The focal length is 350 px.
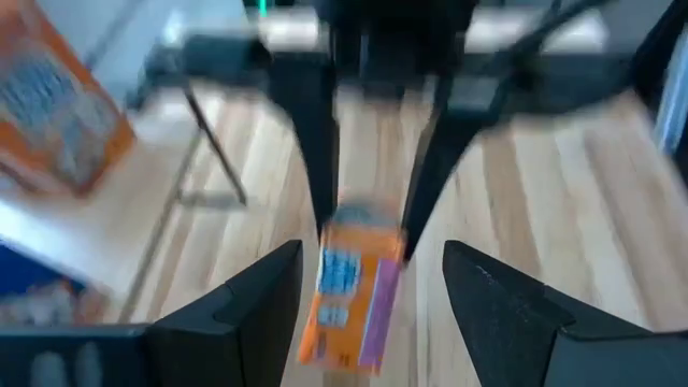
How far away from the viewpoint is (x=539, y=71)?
0.436 ft

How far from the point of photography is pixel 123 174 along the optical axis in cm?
27.8

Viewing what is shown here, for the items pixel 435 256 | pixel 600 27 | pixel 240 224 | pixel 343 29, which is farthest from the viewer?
pixel 600 27

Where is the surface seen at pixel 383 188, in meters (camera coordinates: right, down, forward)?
(0.046, -0.009, 0.433)

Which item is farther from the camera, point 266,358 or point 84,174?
point 84,174

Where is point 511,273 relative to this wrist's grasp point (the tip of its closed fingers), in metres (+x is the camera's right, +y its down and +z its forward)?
(0.028, -0.001, -0.029)

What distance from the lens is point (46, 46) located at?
219 mm

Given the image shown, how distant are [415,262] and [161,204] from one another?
25.4 cm

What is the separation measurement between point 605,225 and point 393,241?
36.4 centimetres

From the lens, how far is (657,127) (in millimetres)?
459

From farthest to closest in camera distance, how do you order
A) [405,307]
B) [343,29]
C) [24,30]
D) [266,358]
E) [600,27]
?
[600,27]
[405,307]
[24,30]
[343,29]
[266,358]

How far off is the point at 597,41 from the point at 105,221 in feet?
2.264

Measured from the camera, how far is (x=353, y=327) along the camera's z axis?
15.2cm

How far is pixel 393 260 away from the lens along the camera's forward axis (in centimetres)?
15.1

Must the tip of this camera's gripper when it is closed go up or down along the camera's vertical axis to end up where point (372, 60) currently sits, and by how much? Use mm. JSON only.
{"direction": "up", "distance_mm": 77}

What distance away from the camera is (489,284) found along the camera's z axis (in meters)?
0.078

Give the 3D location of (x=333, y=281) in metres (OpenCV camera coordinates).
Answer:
(-0.005, 0.037, 0.152)

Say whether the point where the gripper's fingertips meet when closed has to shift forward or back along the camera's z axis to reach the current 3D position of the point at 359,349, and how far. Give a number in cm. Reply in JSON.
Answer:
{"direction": "forward", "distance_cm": 4.1}

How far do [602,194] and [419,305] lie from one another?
0.264 m

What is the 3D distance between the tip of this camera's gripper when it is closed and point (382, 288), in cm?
4.7

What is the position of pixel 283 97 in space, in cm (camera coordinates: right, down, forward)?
(-2.6, -4.1, 14.3)

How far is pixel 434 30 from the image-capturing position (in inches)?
5.34

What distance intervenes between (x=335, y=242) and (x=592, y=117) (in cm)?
49.0

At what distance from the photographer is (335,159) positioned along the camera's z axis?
15.9 cm

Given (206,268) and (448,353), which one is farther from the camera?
(206,268)

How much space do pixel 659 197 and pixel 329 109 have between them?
460 millimetres
